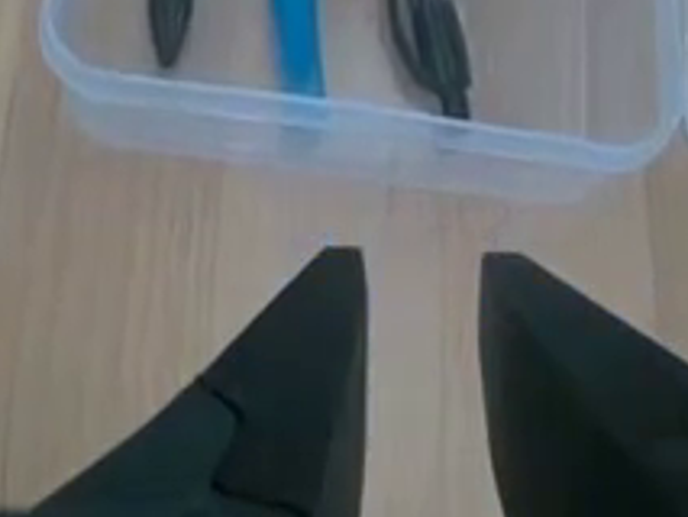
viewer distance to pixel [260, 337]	3 inches
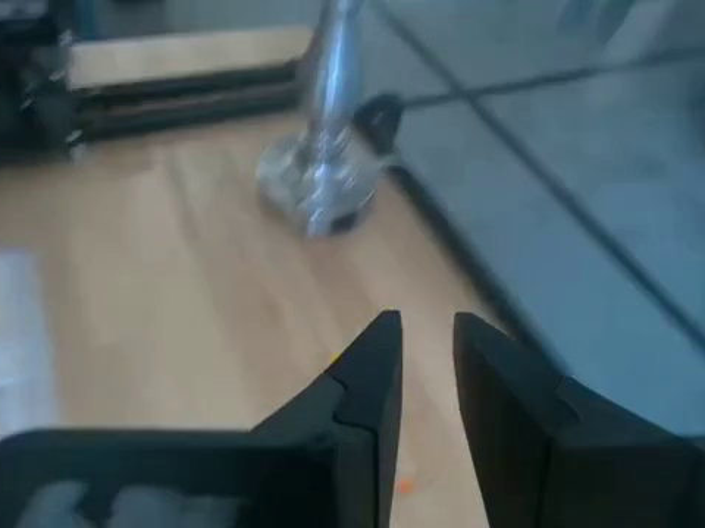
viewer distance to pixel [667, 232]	82 inches
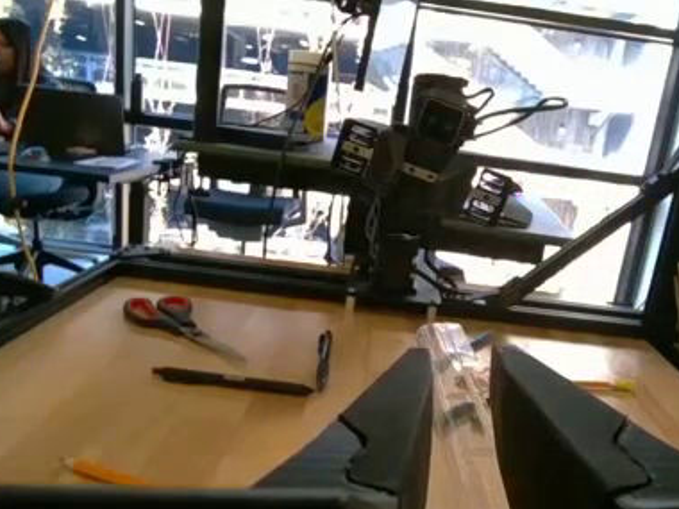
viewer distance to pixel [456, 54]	129 inches
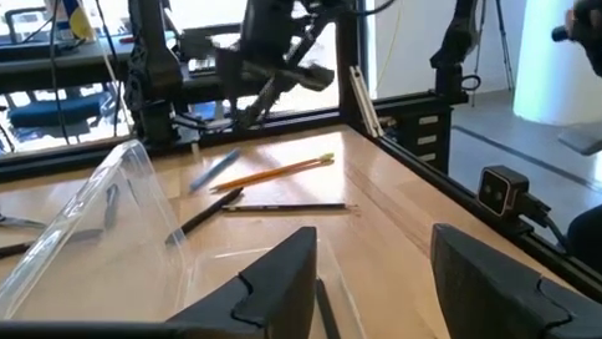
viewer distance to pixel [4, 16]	112 inches
